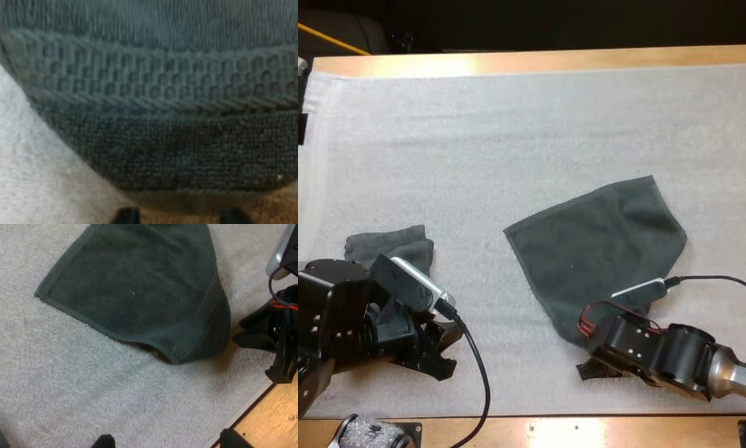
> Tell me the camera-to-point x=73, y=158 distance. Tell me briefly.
Point x=73, y=158 is at a depth of 7.4 in.
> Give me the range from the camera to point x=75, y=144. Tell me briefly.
Point x=75, y=144 appears at a camera distance of 5.9 in.
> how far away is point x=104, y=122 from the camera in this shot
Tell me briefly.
The z-distance from the camera to point x=104, y=122 is 6.0 in.
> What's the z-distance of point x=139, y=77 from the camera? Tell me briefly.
Point x=139, y=77 is at a depth of 6.0 in.
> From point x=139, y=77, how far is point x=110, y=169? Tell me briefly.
Point x=139, y=77 and point x=110, y=169 are 1.5 in apart.
